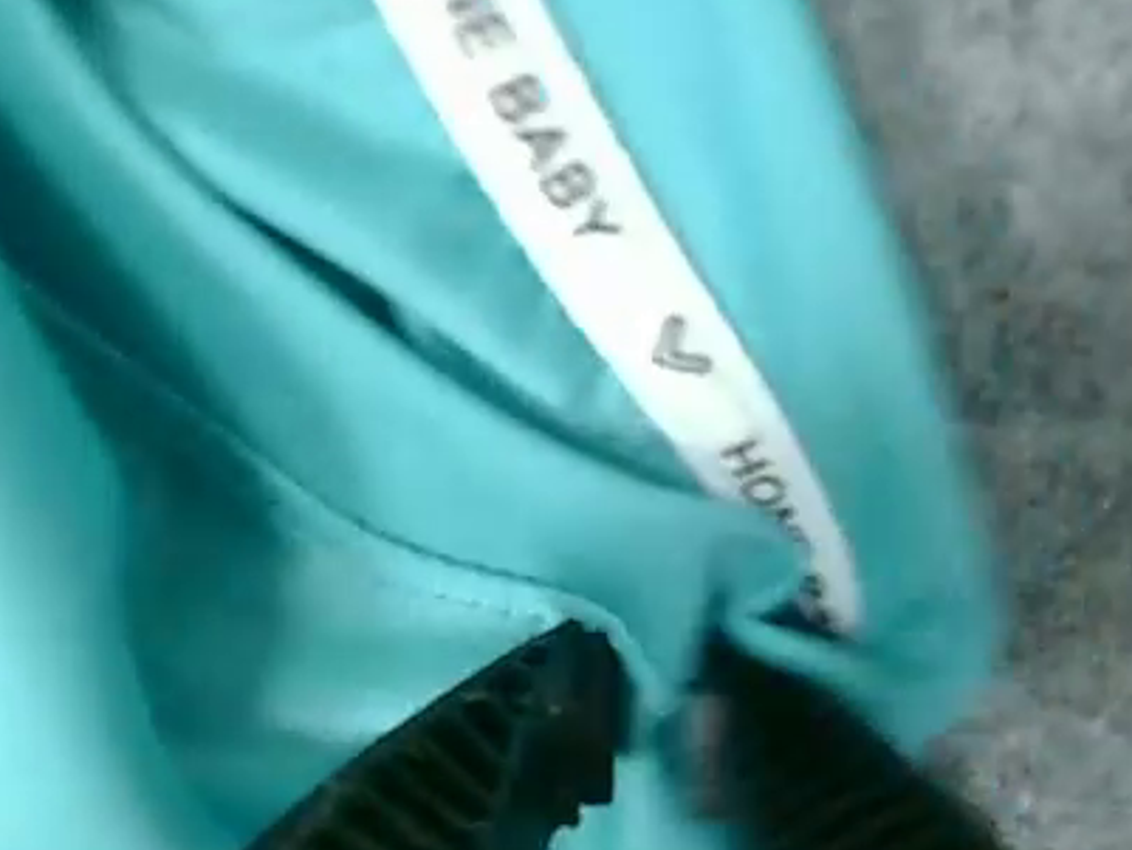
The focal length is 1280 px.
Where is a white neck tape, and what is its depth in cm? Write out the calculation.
Position in the image: (582, 224)
Endpoints: (528, 256), (647, 191)
Size in pixels = √((647 − 528)² + (256 − 191)²) = 136 px
True size ≈ 1.1 cm
Depth = focal length × true size ÷ size in pixels = 1280 × 1.1 ÷ 136 = 10.4 cm
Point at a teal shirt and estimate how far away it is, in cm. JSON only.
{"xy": [244, 484], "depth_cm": 11.7}
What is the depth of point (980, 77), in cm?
9.2
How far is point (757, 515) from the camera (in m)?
0.110
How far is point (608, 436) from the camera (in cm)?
10.8
